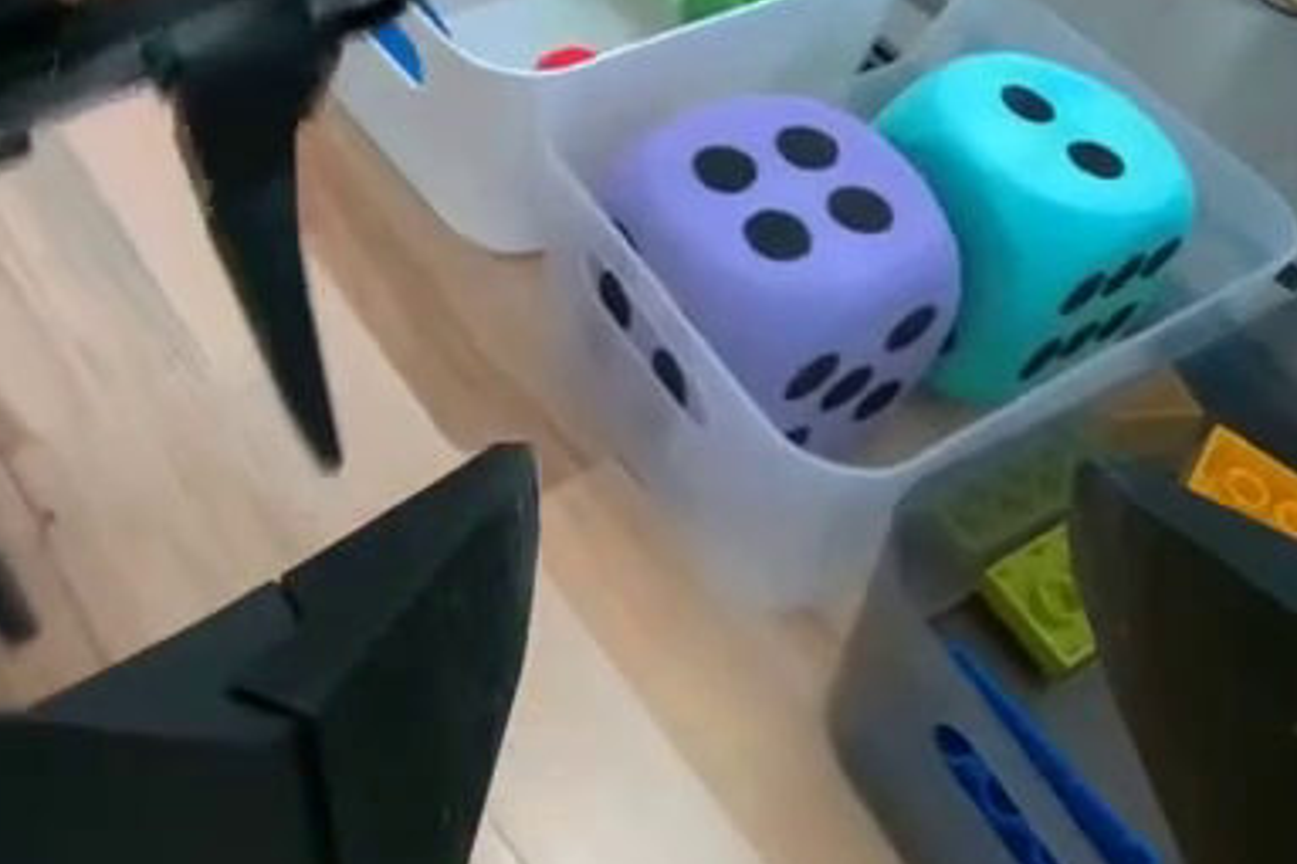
- A sideways reach starts at the purple die @ (790, 272) and ends at the cyan die @ (1061, 201). Which image direction is that, right or left?
- Right
- Going left to right through the image, is the cyan die @ (1061, 201) the first of the purple die @ (790, 272) and the cyan die @ (1061, 201) you would count?
- No
